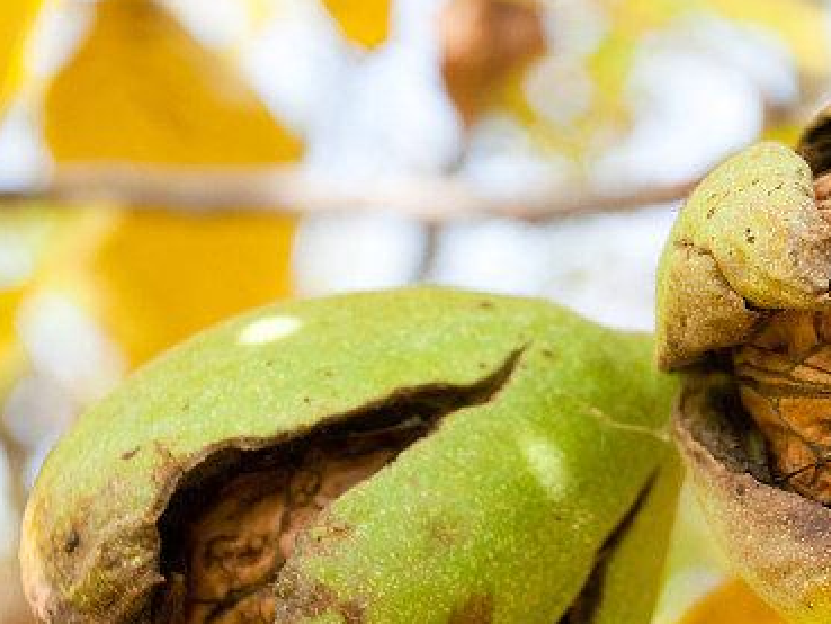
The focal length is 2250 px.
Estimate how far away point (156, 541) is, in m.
0.186
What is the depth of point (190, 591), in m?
0.193
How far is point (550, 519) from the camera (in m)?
0.194
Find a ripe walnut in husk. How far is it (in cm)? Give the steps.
Position in the image: (370, 532)
Endpoints: (23, 550), (667, 523)
Apparent size = √((667 − 23)² + (550 − 523)²) = 645 px
Actual size ≈ 5.5 cm
Distance = focal length × actual size / apparent size = 2250 × 5.5 / 645 = 19.2 cm
